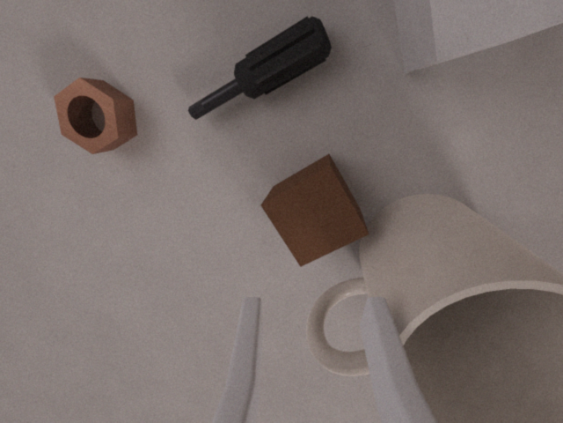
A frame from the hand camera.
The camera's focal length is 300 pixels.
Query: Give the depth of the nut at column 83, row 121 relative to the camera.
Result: 0.19 meters
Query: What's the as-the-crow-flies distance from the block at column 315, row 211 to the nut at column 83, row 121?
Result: 0.16 meters
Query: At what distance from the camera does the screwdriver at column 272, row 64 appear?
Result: 0.16 meters
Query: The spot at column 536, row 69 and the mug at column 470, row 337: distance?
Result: 0.15 meters
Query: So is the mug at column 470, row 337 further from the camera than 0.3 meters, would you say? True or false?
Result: false
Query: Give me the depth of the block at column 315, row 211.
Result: 0.16 meters
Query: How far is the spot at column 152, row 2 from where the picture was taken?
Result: 0.18 meters
